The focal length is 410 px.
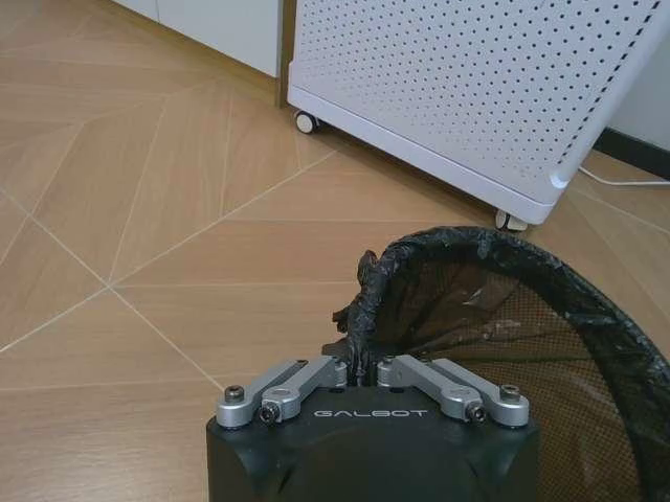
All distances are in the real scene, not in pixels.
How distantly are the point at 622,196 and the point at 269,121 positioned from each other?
78.6cm

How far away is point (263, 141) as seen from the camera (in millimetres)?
839

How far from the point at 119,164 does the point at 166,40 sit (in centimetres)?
59.2

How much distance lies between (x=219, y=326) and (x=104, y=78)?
2.485ft

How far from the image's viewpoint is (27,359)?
46.6 cm

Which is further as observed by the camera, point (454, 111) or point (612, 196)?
point (612, 196)

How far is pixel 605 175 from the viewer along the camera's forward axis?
0.941 meters

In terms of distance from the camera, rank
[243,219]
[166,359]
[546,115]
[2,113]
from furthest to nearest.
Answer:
1. [2,113]
2. [243,219]
3. [546,115]
4. [166,359]

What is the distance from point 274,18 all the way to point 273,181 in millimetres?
333

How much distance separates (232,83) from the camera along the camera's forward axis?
1000mm

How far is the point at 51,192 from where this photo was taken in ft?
2.164

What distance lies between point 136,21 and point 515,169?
3.804 ft

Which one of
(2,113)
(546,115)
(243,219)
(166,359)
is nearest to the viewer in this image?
(166,359)

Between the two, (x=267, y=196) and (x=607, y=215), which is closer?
(x=267, y=196)

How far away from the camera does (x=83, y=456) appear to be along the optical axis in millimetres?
410

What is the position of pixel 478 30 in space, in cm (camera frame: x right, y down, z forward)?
(19.8, -31.5, 57.0)

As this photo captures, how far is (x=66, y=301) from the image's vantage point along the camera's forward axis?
0.524 m

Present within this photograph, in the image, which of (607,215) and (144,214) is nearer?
(144,214)

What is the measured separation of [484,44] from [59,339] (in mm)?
676

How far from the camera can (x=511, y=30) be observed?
0.546m

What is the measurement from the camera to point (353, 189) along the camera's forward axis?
30.34 inches

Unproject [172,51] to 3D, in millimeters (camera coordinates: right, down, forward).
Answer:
(-437, -542, 1081)

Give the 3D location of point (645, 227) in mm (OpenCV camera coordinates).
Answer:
(620, -58, 822)
